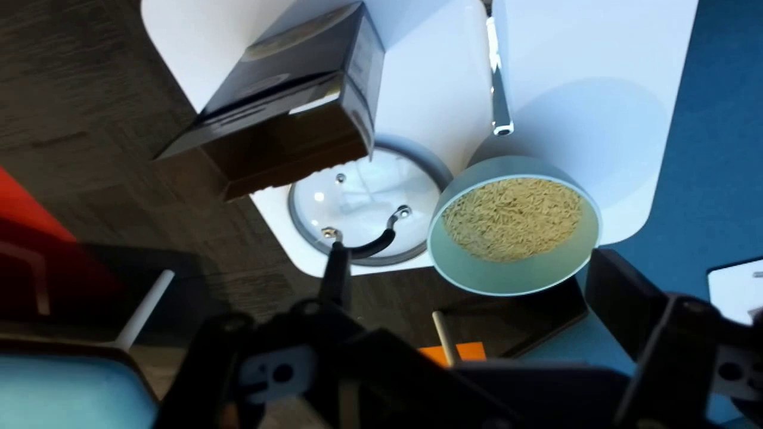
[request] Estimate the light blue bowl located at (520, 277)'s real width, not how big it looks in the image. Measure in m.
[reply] 0.150 metres.
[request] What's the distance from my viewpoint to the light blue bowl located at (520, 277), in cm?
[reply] 44.0 centimetres.
